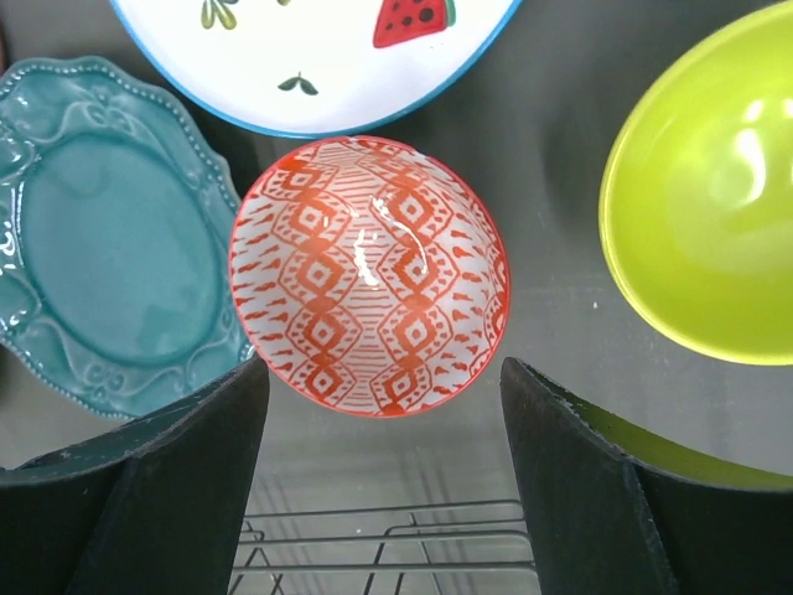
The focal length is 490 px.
1. Starting from the middle of the photo, should the arm slide left or right to touch the teal scalloped plate at (119, 203)?
Options: left | right
left
2. For a narrow frame that holds only half the photo, right or left, which half should go in so the lime-green bowl at (698, 186) is included?
Options: left | right
right
